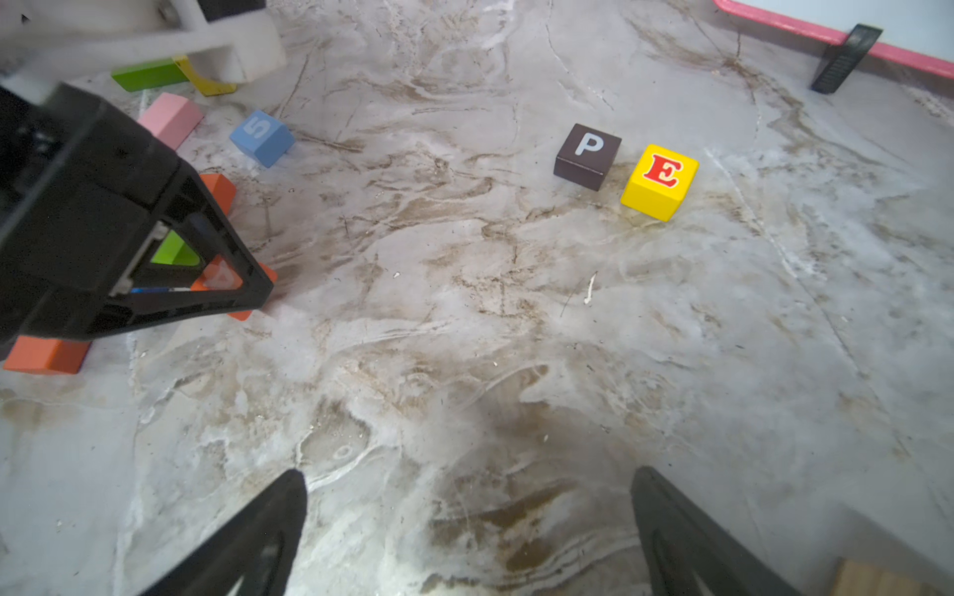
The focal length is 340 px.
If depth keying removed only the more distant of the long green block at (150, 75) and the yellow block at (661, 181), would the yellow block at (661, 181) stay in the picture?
yes

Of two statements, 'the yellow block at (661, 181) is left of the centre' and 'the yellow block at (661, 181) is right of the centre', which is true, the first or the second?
the second

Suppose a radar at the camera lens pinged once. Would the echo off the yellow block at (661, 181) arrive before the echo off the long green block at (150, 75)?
yes

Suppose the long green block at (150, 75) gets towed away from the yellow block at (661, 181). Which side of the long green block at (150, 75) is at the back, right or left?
right

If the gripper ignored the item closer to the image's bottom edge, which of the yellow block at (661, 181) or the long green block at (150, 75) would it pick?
the long green block

